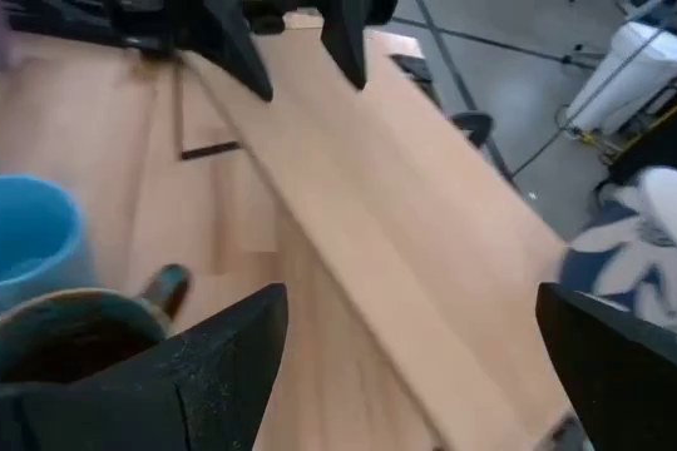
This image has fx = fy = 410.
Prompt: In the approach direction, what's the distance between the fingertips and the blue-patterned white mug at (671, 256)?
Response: 0.093 m

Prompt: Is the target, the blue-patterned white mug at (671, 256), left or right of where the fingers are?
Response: right

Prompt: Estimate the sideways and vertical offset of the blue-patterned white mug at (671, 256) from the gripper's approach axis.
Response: right by 0.139 m and down by 0.030 m

